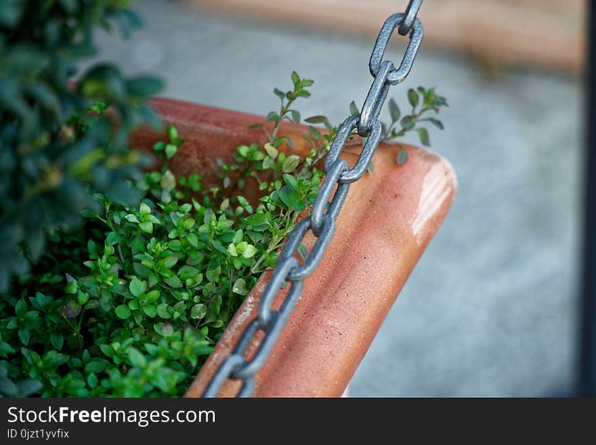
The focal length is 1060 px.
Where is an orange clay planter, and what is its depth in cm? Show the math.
Pixel: (346, 264)
Edge pixels: (262, 118), (359, 362)
Size in the image = sqrt((359 - 262)^2 + (362 - 118)^2) = 263 px
Real size ≈ 14.0 cm
Distance from the camera = focal length * real size / size in the image = 1060 * 14.0 / 263 = 56.4 cm
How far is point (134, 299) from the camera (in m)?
0.54
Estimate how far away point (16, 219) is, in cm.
45.2
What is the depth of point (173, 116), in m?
0.63
